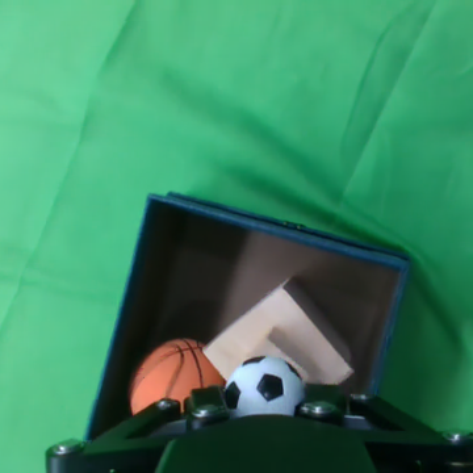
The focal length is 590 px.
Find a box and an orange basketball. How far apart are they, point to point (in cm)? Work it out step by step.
Box: at (220, 254), depth ≈ 38.8 cm
Orange basketball: at (175, 372), depth ≈ 33.7 cm
Difference across the image ≈ 6.8 cm
Depth difference = 38.8 − 33.7 = 5.1 cm
Total distance = √(difference across the image² + depth difference²) = √(6.8² + 5.1²) = 8.5 cm
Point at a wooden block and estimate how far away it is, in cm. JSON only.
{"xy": [284, 329], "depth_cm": 32.3}
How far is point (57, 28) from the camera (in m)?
0.399
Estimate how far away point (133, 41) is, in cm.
39.4
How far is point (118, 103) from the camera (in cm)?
39.6
